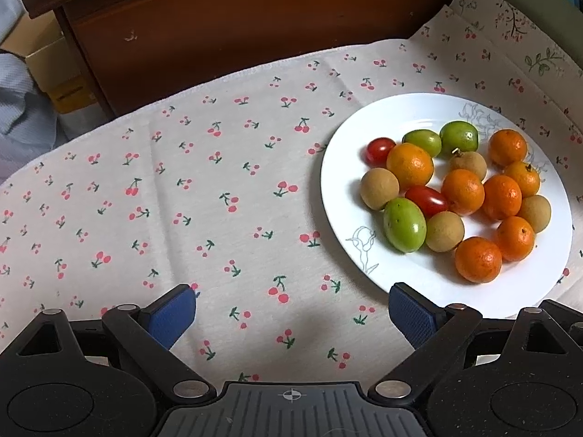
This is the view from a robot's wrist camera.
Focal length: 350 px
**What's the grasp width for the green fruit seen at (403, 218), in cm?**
2.6cm.

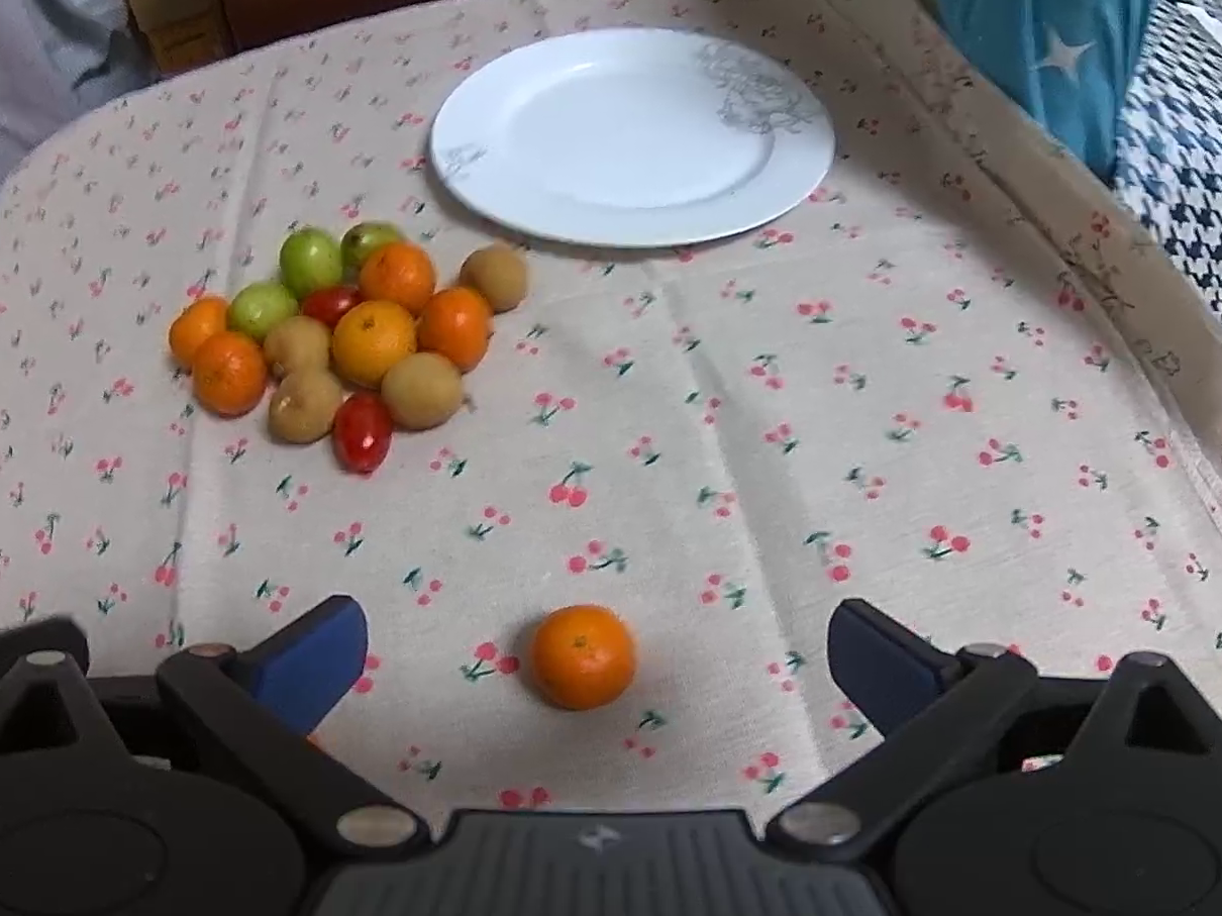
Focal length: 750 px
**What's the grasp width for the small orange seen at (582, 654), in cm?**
2.9cm.

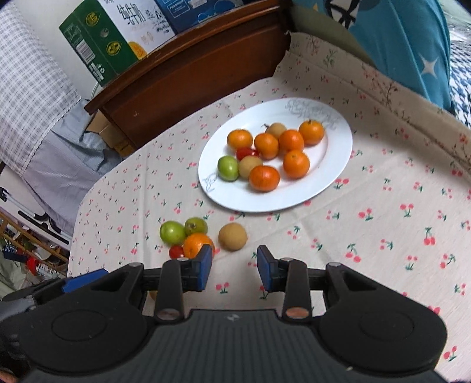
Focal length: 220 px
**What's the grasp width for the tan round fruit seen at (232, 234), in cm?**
2.8cm.

